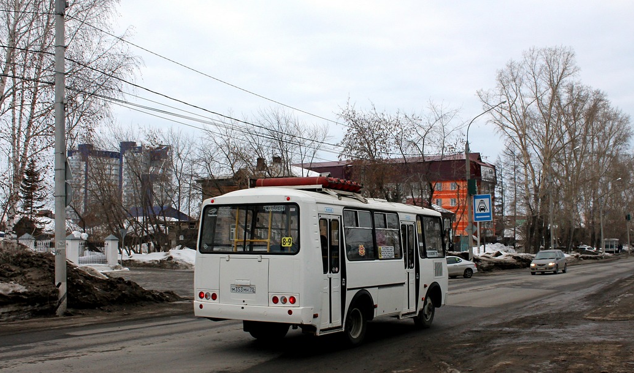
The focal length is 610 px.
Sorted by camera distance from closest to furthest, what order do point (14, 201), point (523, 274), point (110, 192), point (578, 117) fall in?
point (14, 201) < point (523, 274) < point (110, 192) < point (578, 117)

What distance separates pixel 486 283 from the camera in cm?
2927

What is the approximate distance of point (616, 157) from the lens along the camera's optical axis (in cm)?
7152

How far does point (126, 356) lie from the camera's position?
938 cm

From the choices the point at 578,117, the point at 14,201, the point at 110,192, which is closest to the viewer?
the point at 14,201

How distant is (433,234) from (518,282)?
18.2m

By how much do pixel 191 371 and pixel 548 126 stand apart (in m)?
58.4

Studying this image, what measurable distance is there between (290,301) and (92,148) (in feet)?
97.3

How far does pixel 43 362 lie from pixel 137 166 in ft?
142

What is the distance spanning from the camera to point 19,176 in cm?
2439

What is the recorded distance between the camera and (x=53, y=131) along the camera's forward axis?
82.8ft

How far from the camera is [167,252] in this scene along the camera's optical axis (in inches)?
1716

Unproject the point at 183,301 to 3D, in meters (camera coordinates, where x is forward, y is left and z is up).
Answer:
(19.08, 4.15, -3.59)

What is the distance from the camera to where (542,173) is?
60.3m

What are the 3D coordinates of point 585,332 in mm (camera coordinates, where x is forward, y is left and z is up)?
(11979, -5322, -2908)

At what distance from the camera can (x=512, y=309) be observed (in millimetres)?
17149

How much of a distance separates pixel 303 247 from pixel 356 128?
29.9 m

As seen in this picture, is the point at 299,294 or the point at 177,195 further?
the point at 177,195

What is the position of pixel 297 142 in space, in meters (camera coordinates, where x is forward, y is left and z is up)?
(42.72, 1.40, 3.10)

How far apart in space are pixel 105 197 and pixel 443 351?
43.8m

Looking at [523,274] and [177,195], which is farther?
[177,195]

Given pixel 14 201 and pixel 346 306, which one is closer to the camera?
pixel 346 306

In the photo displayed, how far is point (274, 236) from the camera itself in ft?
31.0
